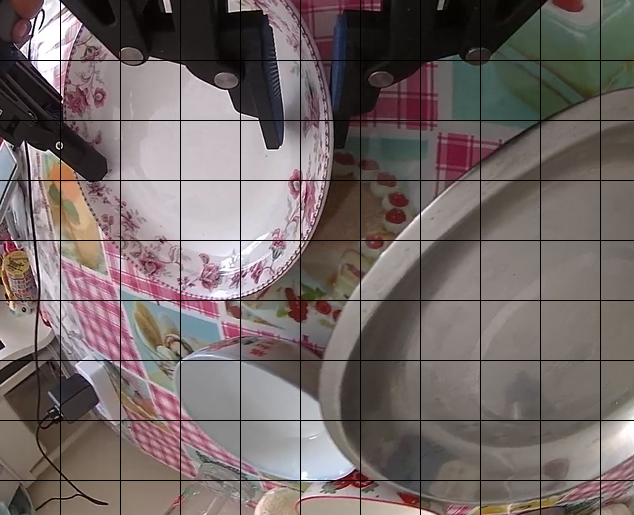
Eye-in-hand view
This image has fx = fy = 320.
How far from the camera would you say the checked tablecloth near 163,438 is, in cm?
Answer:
Around 36.9 centimetres
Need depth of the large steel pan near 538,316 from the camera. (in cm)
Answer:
Around 10.7 centimetres
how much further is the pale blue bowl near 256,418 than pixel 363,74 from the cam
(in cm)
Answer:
Around 12.1 centimetres
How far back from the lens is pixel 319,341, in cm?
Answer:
Around 18.5 centimetres
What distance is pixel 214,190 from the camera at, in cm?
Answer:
Around 15.8 centimetres
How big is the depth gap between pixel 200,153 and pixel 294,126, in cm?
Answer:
Around 2.8 centimetres
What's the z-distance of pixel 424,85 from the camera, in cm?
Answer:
Around 11.2 centimetres
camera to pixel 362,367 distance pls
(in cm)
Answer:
Around 11.7 centimetres
